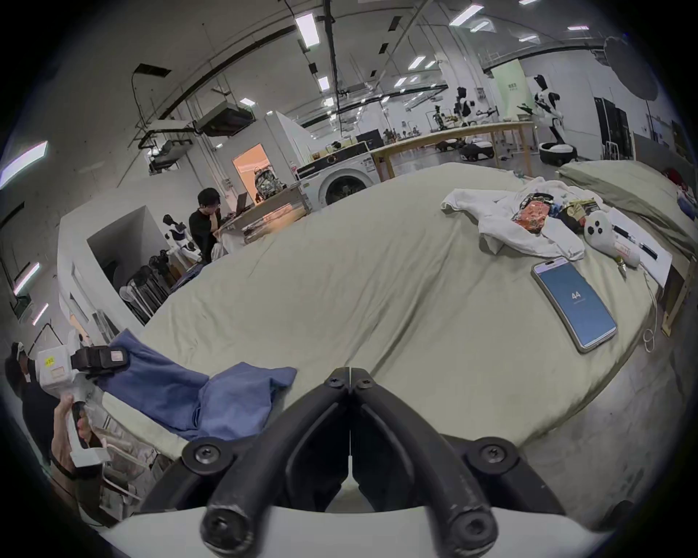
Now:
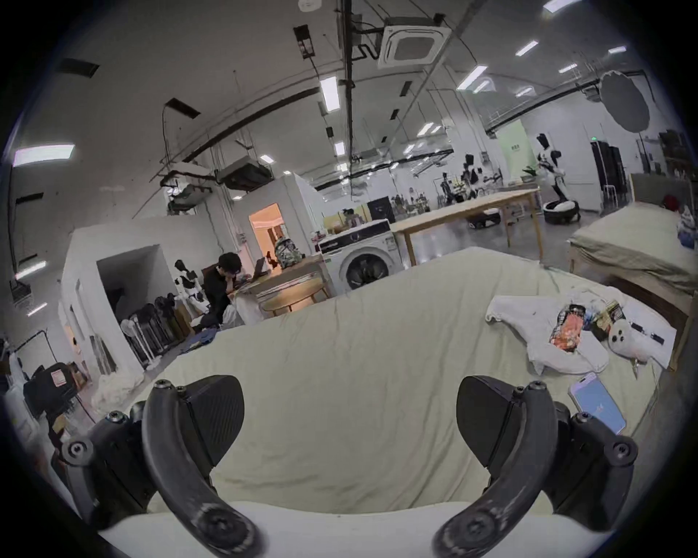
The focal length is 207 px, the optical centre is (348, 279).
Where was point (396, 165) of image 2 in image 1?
[387, 98]
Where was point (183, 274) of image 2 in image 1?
[172, 227]
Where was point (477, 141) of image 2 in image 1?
[473, 78]
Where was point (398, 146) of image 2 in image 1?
[388, 79]
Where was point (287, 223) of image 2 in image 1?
[273, 164]
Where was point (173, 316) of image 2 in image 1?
[169, 272]
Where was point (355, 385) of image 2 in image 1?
[305, 274]
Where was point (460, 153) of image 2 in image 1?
[453, 87]
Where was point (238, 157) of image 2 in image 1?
[216, 103]
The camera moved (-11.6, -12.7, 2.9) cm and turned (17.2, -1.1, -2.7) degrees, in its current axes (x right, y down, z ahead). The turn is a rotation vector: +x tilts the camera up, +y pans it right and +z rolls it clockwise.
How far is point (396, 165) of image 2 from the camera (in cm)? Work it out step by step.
Same point in image 1: (387, 98)
Lens distortion: too large to triangulate
Depth by eye: about 743.5 cm
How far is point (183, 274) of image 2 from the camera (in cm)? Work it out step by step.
Same point in image 1: (172, 227)
Lens distortion: too large to triangulate
Depth by eye: about 315.2 cm
